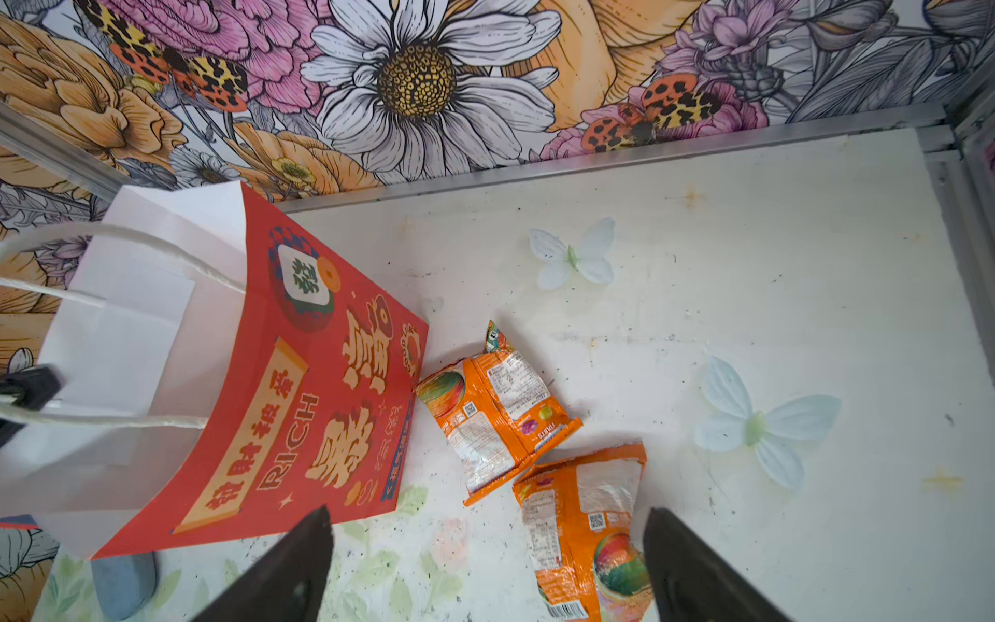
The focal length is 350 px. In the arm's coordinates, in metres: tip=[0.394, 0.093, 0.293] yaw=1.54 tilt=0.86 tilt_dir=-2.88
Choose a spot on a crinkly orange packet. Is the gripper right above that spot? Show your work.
Crinkly orange packet: pixel (502, 422)
Where the gripper would land: (568, 482)
Error right in the picture: about -0.064 m
Error up in the picture: about 0.052 m
Picture right, in the arm's axes = (cos(yaw), sin(yaw)) = (cos(1.54), sin(1.54)) = (0.031, 1.000)
Picture up, in the arm's axes = (-sin(yaw), cos(yaw)) = (-1.000, 0.031)
Move = error right * picture right + error up * picture up = -0.064 * (0.031, 1.000) + 0.052 * (-1.000, 0.031) = (-0.054, -0.062) m
Goal = tip + move = (0.394, 0.093) + (-0.054, -0.062) = (0.340, 0.031) m
Distance to move = sqrt((-0.054)^2 + (-0.062)^2) = 0.082 m
Lined up (within 0.02 m)? 0.082 >= 0.02, so no
